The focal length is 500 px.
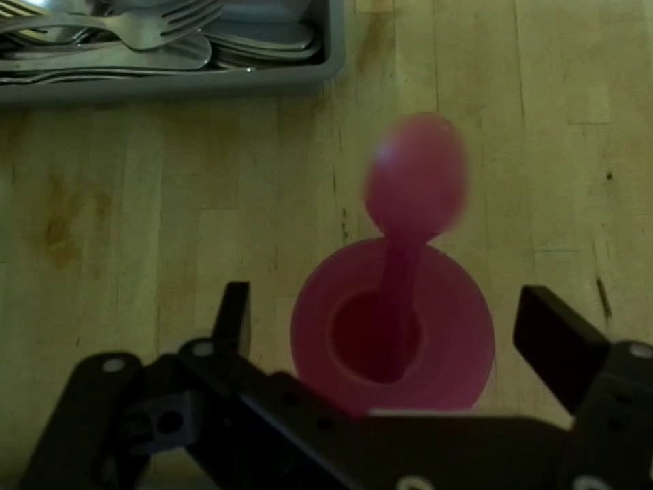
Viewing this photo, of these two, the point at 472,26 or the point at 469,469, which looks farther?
the point at 472,26

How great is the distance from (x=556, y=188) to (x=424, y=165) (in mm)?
156

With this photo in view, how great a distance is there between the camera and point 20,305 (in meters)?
0.282

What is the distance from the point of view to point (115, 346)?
276 millimetres

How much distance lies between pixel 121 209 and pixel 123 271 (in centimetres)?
3.7

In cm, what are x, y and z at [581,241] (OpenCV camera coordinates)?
(13.5, -0.2, 27.8)

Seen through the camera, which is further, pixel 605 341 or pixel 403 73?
pixel 403 73

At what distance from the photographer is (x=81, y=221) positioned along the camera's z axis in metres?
0.289

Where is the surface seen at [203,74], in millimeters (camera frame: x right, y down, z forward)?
(-64, -89, 257)

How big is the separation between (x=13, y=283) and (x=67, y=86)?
121 millimetres

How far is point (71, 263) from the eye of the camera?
0.936ft

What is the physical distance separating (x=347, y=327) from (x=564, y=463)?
0.194 m

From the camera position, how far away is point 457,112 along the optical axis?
29.3 cm

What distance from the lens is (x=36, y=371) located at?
275 mm

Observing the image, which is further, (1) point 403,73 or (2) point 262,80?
(1) point 403,73

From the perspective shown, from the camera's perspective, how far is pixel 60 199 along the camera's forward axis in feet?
0.959

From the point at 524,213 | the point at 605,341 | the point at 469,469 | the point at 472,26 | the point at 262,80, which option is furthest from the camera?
the point at 472,26

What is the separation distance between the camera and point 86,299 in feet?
0.923

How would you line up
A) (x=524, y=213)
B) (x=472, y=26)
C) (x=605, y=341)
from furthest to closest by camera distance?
1. (x=472, y=26)
2. (x=524, y=213)
3. (x=605, y=341)

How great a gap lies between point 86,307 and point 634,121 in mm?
325

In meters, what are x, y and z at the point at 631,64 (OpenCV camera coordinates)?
(0.169, -0.101, 0.294)

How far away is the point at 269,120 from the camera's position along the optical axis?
296mm

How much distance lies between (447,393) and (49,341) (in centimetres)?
22.1
